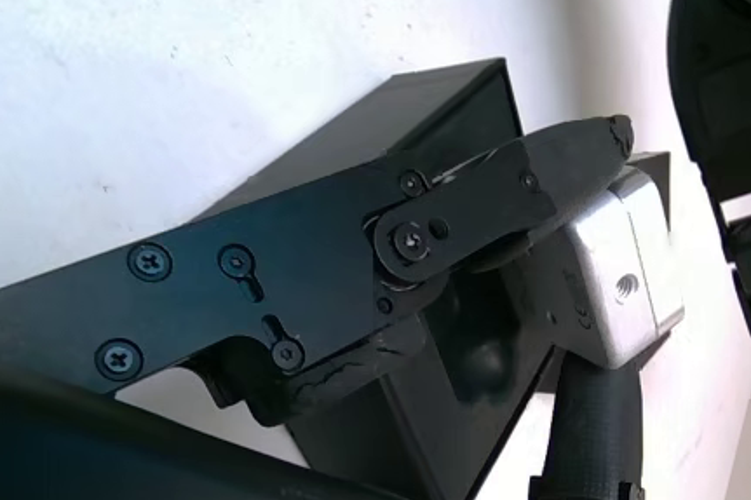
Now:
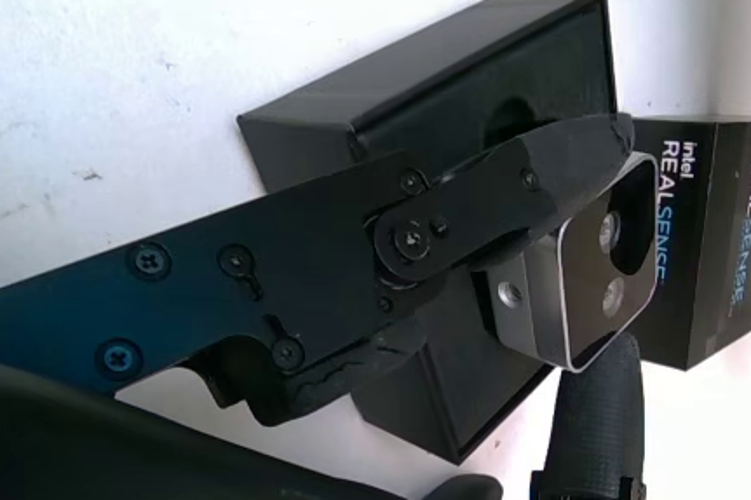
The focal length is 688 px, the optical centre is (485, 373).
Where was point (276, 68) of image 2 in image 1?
[208, 173]
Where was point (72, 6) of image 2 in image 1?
[0, 140]
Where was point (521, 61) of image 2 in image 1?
[450, 140]
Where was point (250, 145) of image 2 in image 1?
hidden
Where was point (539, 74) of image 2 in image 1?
[465, 149]
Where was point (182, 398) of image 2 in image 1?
out of view
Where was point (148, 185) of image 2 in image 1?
hidden
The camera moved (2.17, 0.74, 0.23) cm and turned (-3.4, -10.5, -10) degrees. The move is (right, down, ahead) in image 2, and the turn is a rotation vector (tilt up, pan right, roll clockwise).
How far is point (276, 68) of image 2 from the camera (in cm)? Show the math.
Same point in image 1: (208, 173)
Lens distortion: small
With the camera's turn undone = (208, 173) rotated by (3.4, 10.5, 10) degrees = (382, 106)
Parallax in x = 382 - 276 = 106 px
Pixels from centre = 382 - 485 = -103 px
Depth = (focal length * move right - pixels from centre * move ahead) / parallax = (688 * 2.17 - (-103) * 0.23) / 106 = (1492.96 - (-23.69)) / 106 = 1516.65 / 106 = 14.3 cm
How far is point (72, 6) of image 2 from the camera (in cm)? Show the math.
Same point in image 1: (0, 140)
Lens distortion: small
With the camera's turn undone = (0, 140) rotated by (3.4, 10.5, 10) degrees = (205, 54)
Parallax in x = 205 - 72 = 133 px
Pixels from centre = 205 - 485 = -280 px
Depth = (focal length * move right - pixels from centre * move ahead) / parallax = (688 * 2.17 - (-280) * 0.23) / 133 = (1492.96 - (-64.4)) / 133 = 1557.36 / 133 = 11.7 cm
